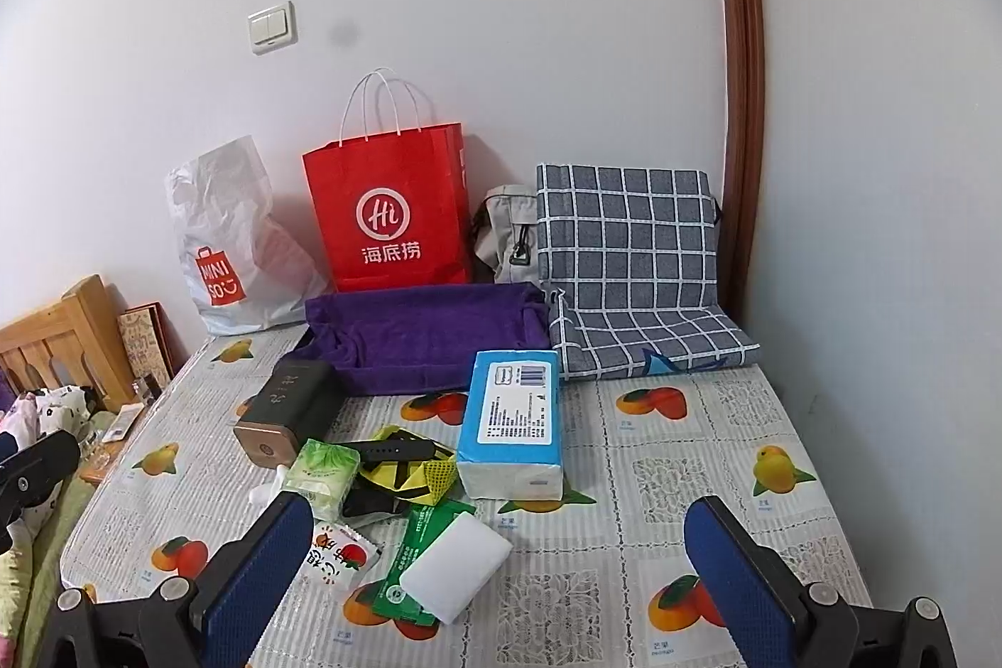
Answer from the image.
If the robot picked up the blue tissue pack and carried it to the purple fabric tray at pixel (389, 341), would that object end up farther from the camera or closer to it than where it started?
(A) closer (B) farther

B

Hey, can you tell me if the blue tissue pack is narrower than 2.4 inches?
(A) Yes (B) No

B

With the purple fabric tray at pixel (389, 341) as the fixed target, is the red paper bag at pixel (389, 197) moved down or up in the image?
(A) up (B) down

B

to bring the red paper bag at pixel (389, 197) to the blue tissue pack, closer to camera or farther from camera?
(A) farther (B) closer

B

